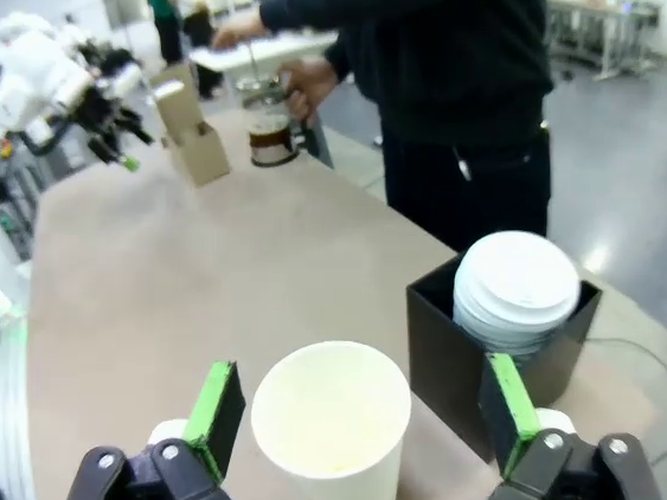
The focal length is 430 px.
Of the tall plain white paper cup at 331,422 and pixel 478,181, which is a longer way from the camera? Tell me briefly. Pixel 478,181 sits farther back.
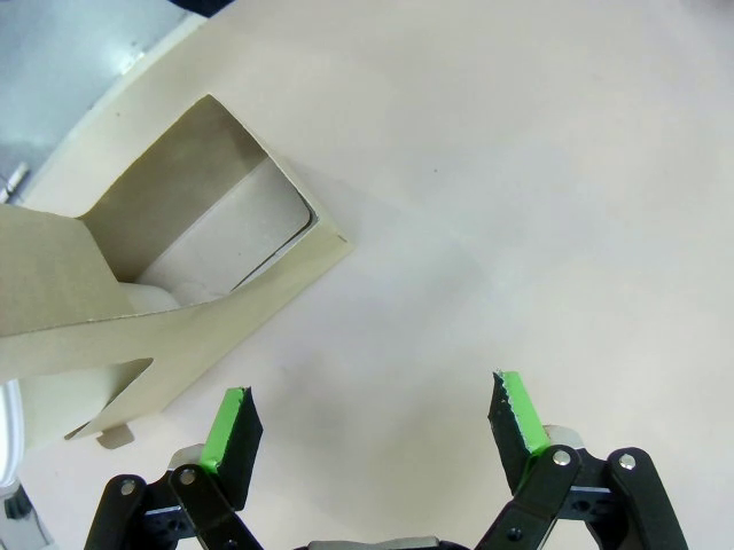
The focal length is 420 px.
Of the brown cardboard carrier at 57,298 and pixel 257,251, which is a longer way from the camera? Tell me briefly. Pixel 257,251 sits farther back.
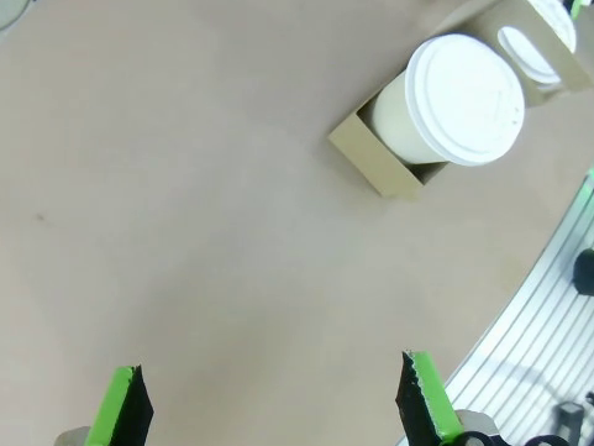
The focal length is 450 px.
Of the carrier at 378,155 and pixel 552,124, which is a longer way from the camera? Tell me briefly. Pixel 552,124 sits farther back.
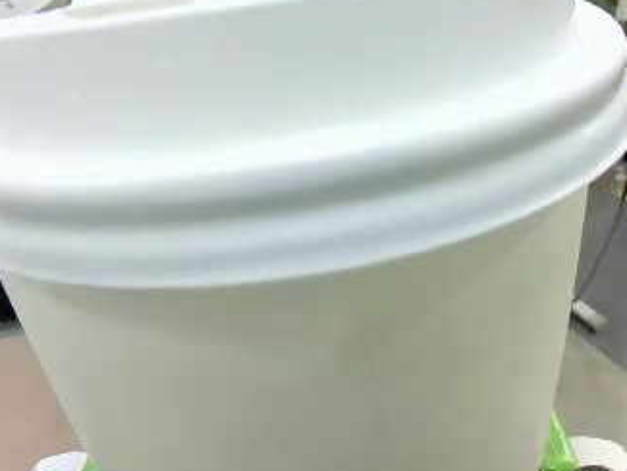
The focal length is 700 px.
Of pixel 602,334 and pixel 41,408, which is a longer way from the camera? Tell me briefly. Pixel 602,334 sits farther back.
